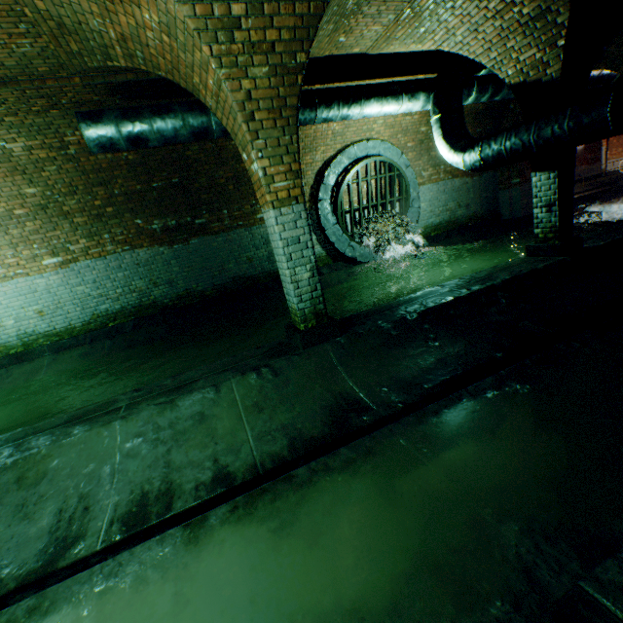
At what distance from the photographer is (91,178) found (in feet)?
22.0

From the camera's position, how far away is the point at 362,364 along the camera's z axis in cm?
384

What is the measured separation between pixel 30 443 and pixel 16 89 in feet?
15.9

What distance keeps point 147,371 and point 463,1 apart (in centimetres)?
813

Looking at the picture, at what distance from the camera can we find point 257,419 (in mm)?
3312

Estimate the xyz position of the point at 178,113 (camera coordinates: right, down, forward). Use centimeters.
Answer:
(-222, -331, 520)

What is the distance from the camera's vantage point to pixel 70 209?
6891 mm

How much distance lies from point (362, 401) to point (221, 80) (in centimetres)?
356

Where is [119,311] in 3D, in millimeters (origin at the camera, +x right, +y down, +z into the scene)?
(-4790, -12, 7762)

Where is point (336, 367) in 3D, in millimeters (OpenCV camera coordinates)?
(305, 688, 3828)

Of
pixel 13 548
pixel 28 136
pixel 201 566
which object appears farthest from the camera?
pixel 28 136

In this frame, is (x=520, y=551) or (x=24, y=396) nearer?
(x=520, y=551)

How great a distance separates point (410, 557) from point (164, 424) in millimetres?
2625

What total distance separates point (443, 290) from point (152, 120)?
554 centimetres

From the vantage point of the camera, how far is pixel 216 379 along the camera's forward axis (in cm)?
384

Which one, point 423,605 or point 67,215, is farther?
point 67,215

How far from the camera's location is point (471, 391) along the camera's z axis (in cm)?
327

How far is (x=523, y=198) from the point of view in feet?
35.7

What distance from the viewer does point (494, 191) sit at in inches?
443

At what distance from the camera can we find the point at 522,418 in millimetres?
2758

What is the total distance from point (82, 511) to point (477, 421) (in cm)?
353

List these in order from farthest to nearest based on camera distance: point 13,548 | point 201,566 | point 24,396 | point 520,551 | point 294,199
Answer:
point 24,396, point 294,199, point 13,548, point 201,566, point 520,551
